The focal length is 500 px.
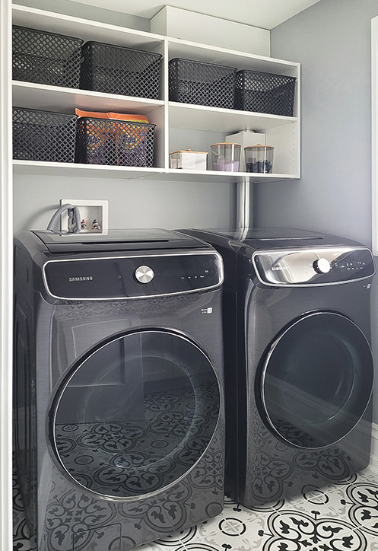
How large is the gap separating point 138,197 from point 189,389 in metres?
1.18

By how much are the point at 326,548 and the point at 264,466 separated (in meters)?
0.33

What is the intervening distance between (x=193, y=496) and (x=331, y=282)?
0.92 m

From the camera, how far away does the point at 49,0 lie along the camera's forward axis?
2.22 meters

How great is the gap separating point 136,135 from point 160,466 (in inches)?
52.1

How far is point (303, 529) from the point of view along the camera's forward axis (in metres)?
1.75

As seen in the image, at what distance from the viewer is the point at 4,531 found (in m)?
1.43

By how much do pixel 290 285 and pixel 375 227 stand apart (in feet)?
1.75

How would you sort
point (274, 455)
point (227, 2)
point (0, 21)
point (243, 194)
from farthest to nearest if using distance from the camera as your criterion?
1. point (243, 194)
2. point (227, 2)
3. point (274, 455)
4. point (0, 21)

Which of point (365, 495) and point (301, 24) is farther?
point (301, 24)

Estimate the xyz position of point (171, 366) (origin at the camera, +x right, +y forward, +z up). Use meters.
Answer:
(-0.06, 1.63, -0.30)

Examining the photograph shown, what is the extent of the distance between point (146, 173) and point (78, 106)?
41cm

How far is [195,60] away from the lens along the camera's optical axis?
7.74 ft

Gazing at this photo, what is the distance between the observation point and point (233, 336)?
1843 mm

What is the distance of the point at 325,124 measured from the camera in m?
2.32

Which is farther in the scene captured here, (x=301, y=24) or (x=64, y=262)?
(x=301, y=24)

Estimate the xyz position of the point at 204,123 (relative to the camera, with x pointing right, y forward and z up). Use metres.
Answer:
(0.08, 2.50, 0.76)

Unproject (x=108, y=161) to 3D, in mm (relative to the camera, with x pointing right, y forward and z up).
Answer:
(-343, 2111, 484)

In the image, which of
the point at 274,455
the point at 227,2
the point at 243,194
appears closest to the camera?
the point at 274,455

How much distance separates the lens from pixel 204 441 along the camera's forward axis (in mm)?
1719

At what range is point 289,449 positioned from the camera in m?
1.88

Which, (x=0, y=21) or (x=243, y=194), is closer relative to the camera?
(x=0, y=21)

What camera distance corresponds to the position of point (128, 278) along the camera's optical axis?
155cm
